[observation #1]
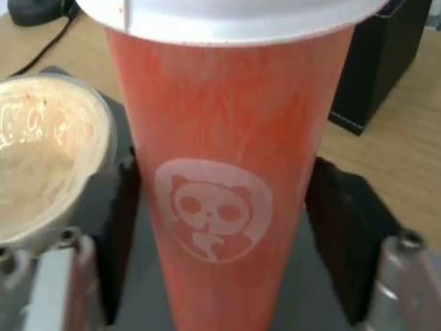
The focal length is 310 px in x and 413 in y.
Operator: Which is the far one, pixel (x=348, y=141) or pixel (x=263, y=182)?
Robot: Farther: pixel (x=348, y=141)
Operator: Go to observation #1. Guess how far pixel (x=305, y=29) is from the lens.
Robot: Roughly 6.3 centimetres.
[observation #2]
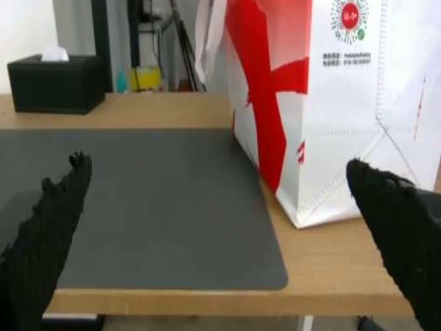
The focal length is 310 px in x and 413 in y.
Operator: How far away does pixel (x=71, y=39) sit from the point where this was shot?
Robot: Roughly 94.1 centimetres from the viewpoint.
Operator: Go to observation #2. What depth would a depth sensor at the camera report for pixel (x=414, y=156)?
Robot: 42.0 centimetres, roughly.
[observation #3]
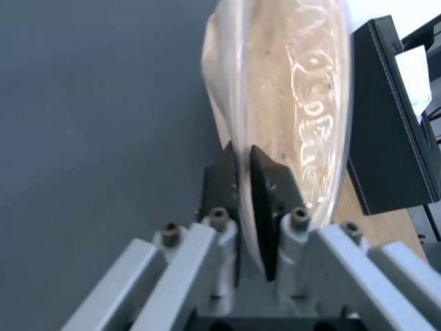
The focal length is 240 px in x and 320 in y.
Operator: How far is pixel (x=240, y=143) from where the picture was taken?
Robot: 14.3 centimetres, roughly.
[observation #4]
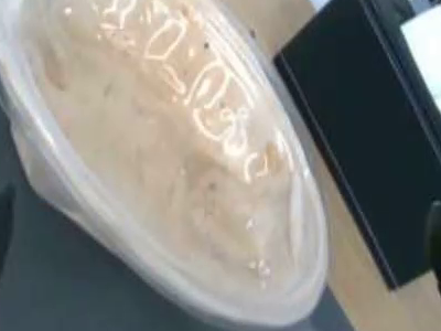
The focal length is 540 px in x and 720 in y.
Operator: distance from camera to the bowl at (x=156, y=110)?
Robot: The depth is 30.3 centimetres.
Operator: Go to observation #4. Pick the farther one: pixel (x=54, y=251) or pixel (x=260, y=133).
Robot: Pixel (x=260, y=133) is farther.
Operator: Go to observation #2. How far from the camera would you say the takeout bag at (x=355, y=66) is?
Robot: It's about 36.9 centimetres away.
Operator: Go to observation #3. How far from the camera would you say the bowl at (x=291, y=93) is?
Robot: About 18.7 centimetres from the camera.
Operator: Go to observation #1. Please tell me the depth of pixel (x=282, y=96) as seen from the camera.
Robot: Estimated at 7.9 centimetres.
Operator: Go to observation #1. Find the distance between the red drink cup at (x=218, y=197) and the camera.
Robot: Around 9.5 centimetres.
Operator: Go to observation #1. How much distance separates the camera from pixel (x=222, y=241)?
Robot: It's roughly 10.7 centimetres from the lens.
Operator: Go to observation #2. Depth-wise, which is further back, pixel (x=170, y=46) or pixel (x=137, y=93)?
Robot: Pixel (x=170, y=46) lies farther out.
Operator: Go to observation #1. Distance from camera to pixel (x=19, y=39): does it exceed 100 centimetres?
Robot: No.
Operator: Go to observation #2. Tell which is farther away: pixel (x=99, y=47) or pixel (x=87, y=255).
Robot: Probably pixel (x=99, y=47).
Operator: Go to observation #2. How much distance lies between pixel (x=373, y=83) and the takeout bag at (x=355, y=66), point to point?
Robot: Best guess: 2.9 centimetres.
